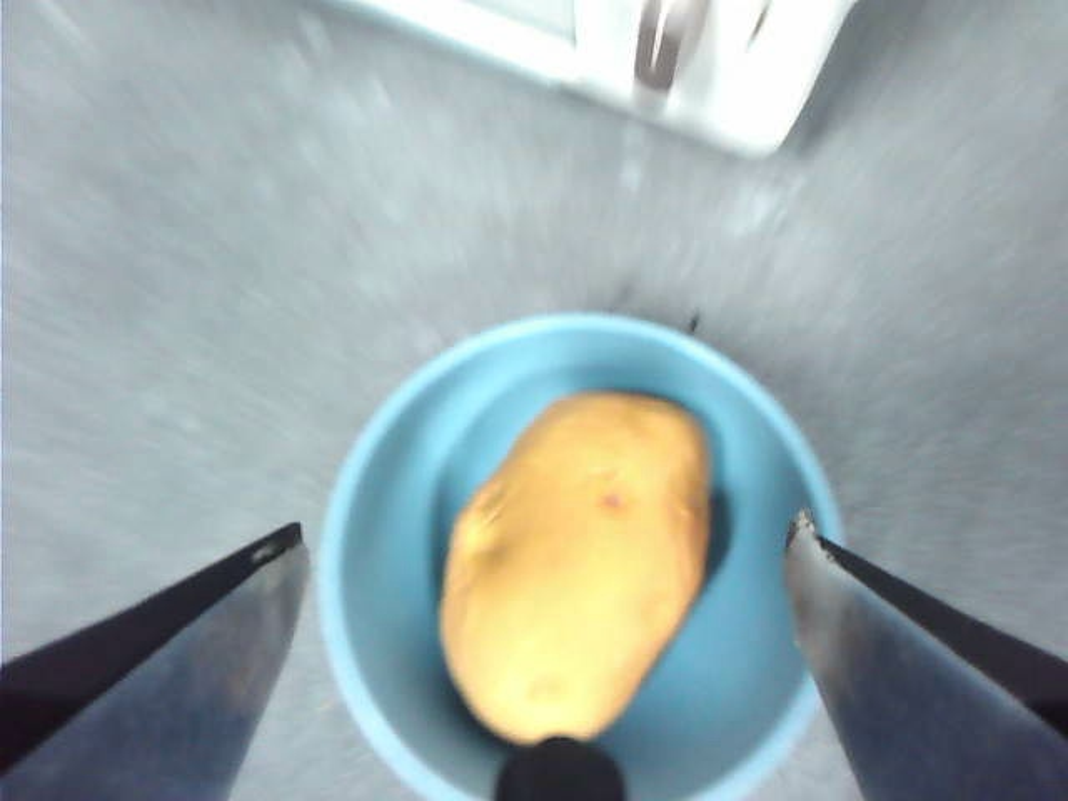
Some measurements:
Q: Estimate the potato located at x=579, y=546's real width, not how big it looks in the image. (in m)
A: I'd put it at 0.060 metres.
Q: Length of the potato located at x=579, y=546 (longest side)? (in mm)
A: Roughly 93 millimetres at its longest.
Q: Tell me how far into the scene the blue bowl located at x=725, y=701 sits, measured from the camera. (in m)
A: 0.193 metres from the camera.
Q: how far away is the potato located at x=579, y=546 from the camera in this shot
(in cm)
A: 17.7 centimetres, roughly.
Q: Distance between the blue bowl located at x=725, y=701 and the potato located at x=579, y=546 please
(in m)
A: It's about 0.059 metres.
